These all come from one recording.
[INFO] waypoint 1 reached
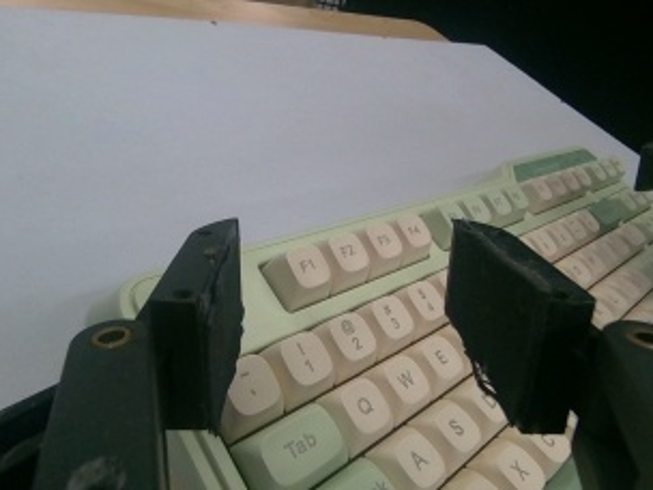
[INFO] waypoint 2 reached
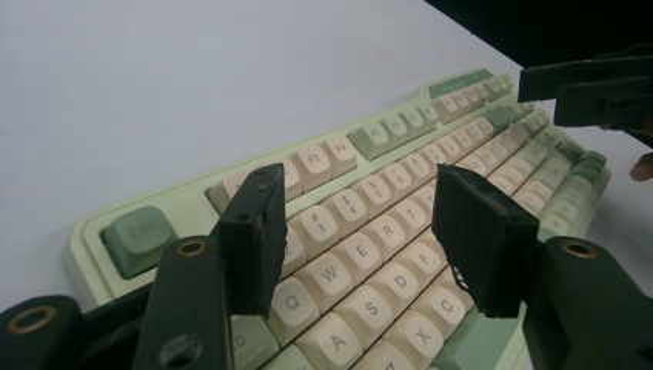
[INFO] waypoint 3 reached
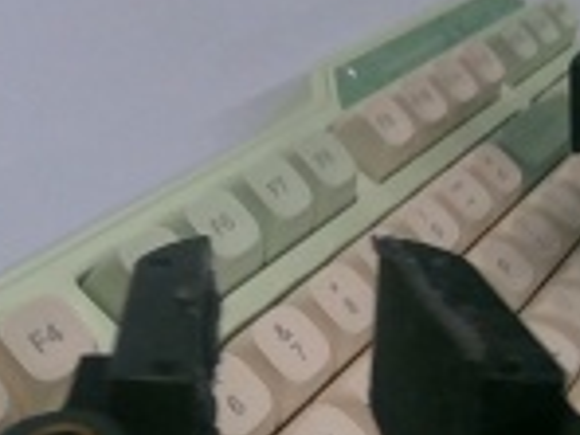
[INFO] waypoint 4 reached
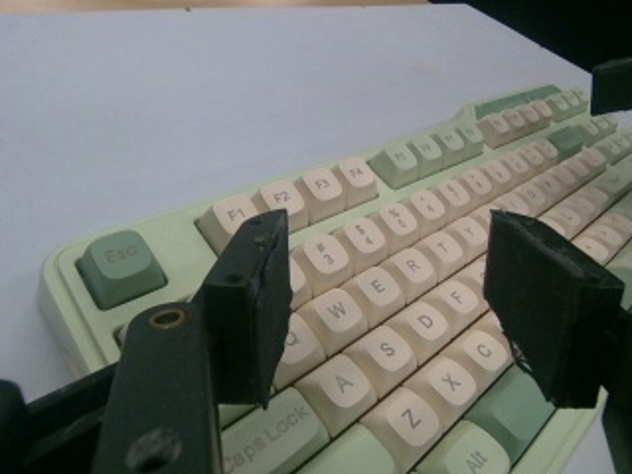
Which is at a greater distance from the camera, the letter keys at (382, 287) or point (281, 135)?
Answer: point (281, 135)
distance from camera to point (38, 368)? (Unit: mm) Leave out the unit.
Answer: 138
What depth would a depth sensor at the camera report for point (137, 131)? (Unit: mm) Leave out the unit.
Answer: 228
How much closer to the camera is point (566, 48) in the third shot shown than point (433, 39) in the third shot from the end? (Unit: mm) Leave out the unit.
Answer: 129
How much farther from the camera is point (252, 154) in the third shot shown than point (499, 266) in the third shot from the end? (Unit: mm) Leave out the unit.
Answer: 128
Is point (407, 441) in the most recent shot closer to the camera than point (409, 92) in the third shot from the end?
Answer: Yes.
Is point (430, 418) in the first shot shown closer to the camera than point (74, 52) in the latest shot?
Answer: Yes.
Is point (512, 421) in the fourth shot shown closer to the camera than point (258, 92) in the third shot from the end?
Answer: Yes.
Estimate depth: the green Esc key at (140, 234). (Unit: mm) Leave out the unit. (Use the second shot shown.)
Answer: 104
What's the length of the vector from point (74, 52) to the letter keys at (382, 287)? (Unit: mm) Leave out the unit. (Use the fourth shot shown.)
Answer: 246
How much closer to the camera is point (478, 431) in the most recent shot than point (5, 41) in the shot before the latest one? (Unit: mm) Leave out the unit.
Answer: 138
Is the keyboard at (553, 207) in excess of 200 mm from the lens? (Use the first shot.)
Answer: Yes.
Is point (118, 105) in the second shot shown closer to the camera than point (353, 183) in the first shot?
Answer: Yes.
